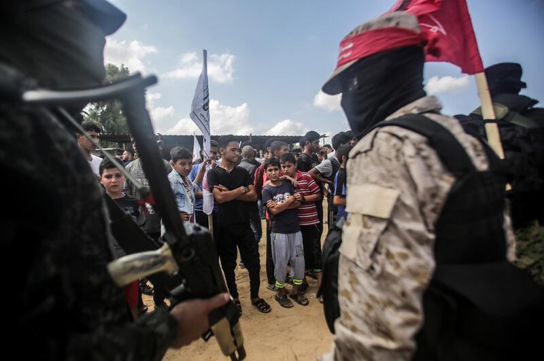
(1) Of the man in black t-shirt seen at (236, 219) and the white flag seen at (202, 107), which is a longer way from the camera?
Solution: white flag
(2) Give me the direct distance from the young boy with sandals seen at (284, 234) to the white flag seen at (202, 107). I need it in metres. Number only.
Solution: 1.67
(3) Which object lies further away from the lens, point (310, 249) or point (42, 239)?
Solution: point (310, 249)
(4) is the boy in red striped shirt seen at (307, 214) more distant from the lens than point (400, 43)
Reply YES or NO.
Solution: YES
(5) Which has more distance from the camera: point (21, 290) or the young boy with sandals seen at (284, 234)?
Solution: young boy with sandals seen at (284, 234)
